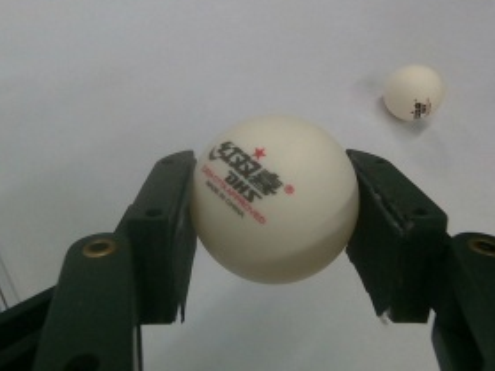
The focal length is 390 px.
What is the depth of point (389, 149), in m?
0.270
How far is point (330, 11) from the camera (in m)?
0.344
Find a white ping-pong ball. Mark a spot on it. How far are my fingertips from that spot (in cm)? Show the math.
Where the fingertips would meet: pixel (265, 183), depth ~ 11.4 cm
White ping-pong ball: pixel (275, 181), depth ~ 7.0 cm
Forward = object depth - fingertip depth = 7.0 - 11.4 = -4.4 cm
Right of the fingertips ~ -0.2 cm
Down from the fingertips ~ -0.3 cm
Total distance = sqrt(forward**2 + right**2 + down**2) = sqrt((-4.4)**2 + (-0.2)**2 + (-0.3)**2) = 4.4 cm
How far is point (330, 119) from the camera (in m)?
0.271
